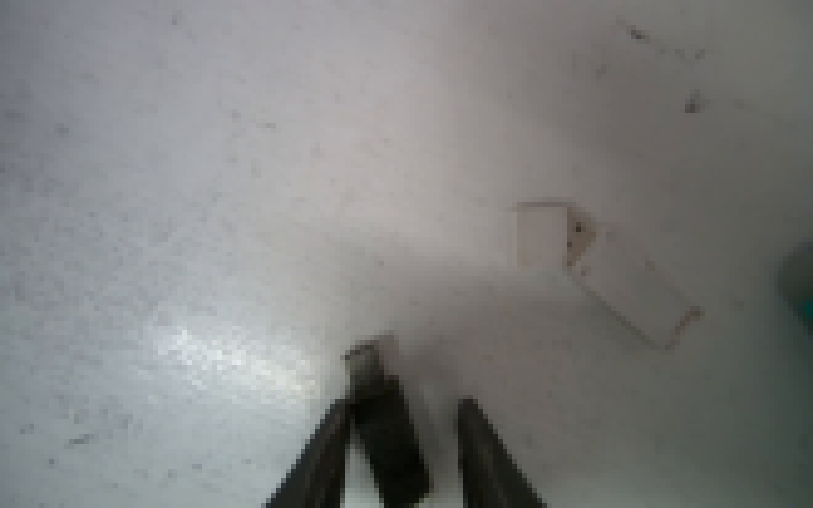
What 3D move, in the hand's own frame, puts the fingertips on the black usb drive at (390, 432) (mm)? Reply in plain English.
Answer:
Roughly 5 mm to the left, 4 mm down and 4 mm back.
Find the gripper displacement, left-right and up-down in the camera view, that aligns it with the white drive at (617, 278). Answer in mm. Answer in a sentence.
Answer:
67 mm to the right and 40 mm up should do it.
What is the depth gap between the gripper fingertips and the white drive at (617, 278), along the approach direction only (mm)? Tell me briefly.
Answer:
Looks like 15 mm.
